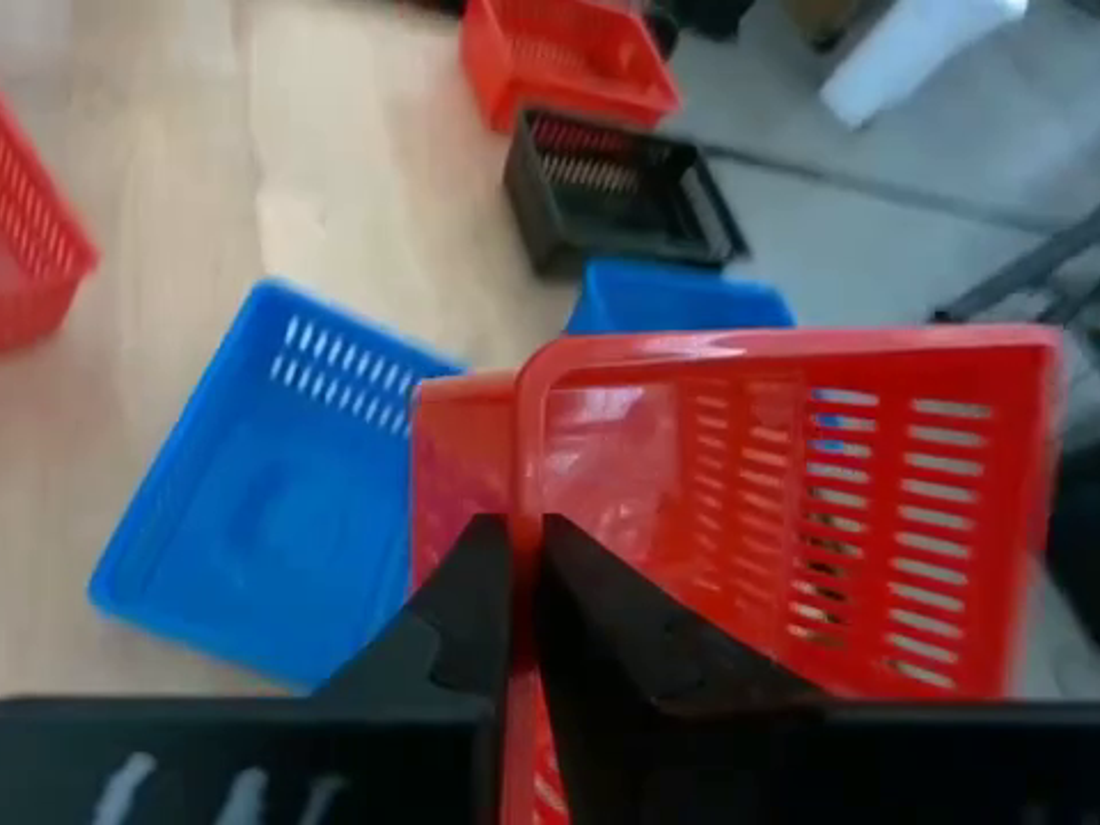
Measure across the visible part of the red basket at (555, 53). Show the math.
Actual span ≈ 15.0 cm
Opposite edges: (464, 66), (663, 66)
Apparent span = 663 - 464 = 199 px
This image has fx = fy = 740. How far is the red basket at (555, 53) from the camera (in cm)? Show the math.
Depth = focal length * actual span / apparent span = 740 * 15.0 / 199 = 55.8 cm
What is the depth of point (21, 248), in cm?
32.8
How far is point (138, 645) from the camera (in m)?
0.280
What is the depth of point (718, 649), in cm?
6.6
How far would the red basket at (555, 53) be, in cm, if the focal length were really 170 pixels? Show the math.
Depth = focal length * actual span / apparent span = 170 * 15.0 / 199 = 12.8 cm
